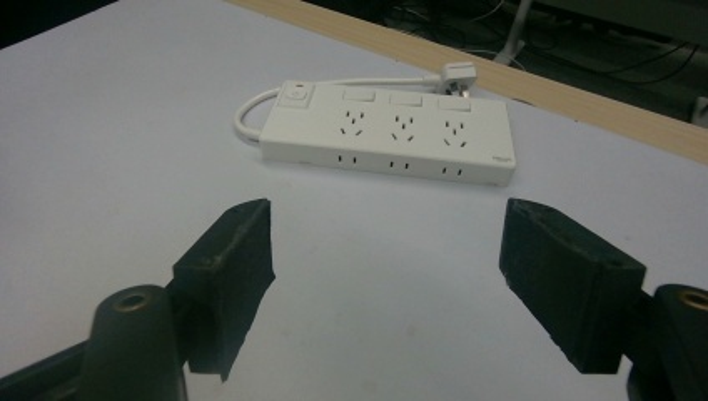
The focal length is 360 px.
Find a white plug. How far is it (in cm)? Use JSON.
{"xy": [458, 74], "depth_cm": 35.2}
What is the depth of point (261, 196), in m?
0.298
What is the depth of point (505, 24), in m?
1.865
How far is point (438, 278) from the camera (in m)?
0.254
